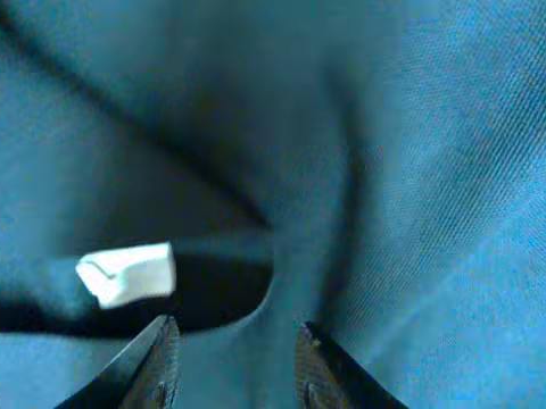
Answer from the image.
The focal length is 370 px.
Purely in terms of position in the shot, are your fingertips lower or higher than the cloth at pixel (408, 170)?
Lower
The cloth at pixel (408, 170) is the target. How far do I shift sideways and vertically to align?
Right: 5.0 cm, up: 3.4 cm
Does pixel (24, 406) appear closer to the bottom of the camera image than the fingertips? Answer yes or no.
Yes
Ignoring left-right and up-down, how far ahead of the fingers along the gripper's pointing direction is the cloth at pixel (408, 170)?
About 3.0 cm
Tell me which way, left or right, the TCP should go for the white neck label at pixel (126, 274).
Left
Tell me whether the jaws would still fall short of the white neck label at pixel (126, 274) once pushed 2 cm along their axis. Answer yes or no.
Yes
